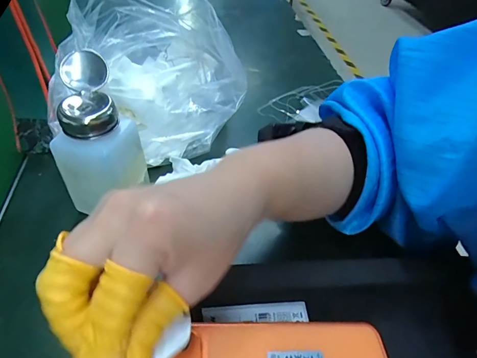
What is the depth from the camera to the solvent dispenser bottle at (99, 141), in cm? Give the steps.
Edges: (65, 57), (122, 188)
Actual span across the view: about 11.5 cm
Apparent span = sqrt((122 - 65)^2 + (188 - 57)^2) = 143 px
Focal length: about 340 px
Depth = focal length * actual span / apparent span = 340 * 11.5 / 143 = 27.3 cm
